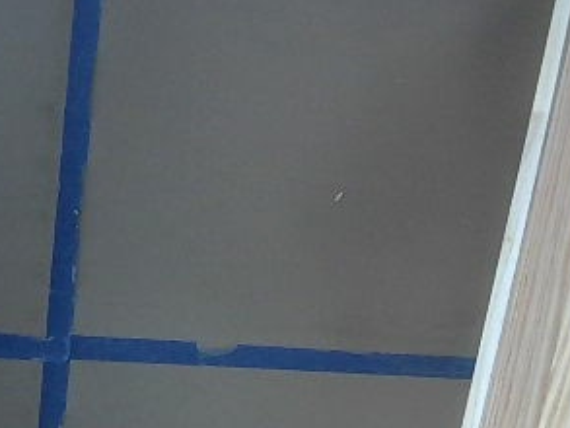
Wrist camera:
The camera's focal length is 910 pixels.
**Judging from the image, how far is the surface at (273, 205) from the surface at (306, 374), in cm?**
My estimate is 7.2 cm.

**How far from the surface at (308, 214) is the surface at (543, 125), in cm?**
Straight line: 10.3 cm.

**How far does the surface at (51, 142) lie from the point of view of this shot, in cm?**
It's about 34.4 cm away.

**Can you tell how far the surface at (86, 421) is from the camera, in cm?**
Looks like 35.8 cm.

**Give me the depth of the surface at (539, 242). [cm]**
35.5 cm, roughly.

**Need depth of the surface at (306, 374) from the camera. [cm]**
37.4 cm, roughly.

